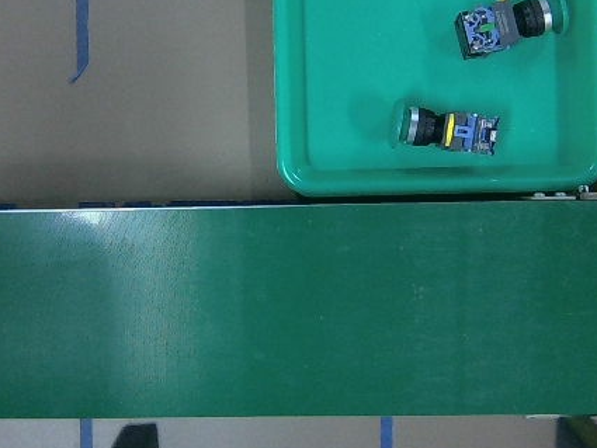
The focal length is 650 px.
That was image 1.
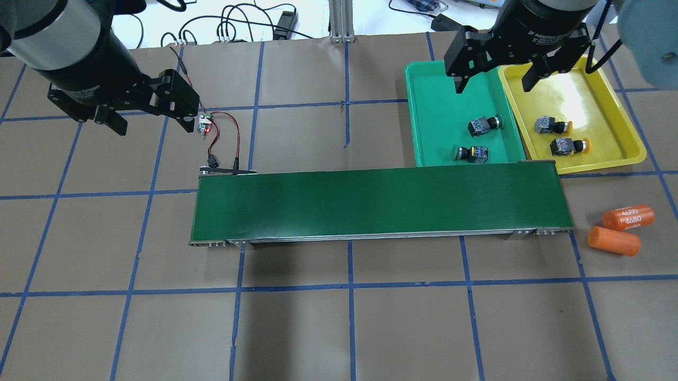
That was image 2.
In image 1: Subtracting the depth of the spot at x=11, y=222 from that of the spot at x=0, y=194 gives 7.2 cm.
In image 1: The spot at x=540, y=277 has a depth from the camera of 45.6 cm.
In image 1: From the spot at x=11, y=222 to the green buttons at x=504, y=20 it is 39.1 cm.
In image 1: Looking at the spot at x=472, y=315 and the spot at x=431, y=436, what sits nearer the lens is the spot at x=472, y=315.
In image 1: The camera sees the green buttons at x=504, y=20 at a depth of 48.3 cm.
